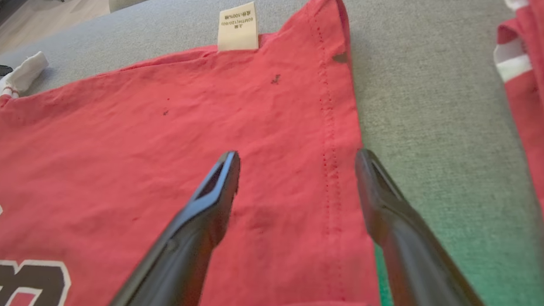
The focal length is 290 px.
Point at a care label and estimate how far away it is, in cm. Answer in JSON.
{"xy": [237, 25], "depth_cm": 19.0}
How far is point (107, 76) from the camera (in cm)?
20.7
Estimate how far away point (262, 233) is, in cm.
11.4
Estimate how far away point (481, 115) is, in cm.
12.4
